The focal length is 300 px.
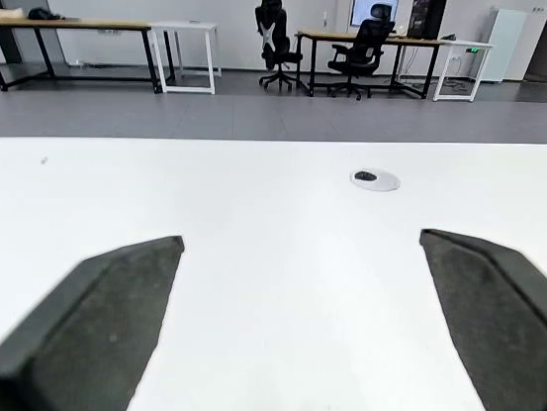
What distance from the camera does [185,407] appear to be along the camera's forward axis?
16.3cm

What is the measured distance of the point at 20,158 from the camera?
0.430 m

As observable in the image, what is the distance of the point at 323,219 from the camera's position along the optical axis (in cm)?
33.3

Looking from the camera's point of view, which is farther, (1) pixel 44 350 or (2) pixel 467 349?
(2) pixel 467 349

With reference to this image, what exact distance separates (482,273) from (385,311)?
0.575 ft

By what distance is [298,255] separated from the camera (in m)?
0.277

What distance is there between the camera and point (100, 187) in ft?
1.229

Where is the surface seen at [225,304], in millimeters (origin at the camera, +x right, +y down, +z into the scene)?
(-37, 76, 225)

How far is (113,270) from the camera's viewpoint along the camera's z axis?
66 mm

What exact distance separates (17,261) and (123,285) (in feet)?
0.881

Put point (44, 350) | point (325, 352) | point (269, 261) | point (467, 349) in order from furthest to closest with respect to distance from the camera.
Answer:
point (269, 261) > point (325, 352) > point (467, 349) > point (44, 350)

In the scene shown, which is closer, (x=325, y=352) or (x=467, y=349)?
(x=467, y=349)

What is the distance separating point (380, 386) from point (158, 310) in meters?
0.158

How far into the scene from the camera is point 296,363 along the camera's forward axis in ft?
0.609

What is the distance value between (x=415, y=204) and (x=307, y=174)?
0.481 ft

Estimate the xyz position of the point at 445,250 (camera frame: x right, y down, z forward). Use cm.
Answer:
(4.7, 1.2, 8.0)

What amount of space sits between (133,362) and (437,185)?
0.439 m

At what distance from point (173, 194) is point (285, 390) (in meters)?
0.263

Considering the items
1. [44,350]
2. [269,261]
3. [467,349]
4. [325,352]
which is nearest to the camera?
[44,350]

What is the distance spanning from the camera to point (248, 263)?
10.44 inches

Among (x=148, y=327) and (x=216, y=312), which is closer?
(x=148, y=327)

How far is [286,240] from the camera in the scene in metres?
0.297

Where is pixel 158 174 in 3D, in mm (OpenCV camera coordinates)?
(-152, -40, 406)
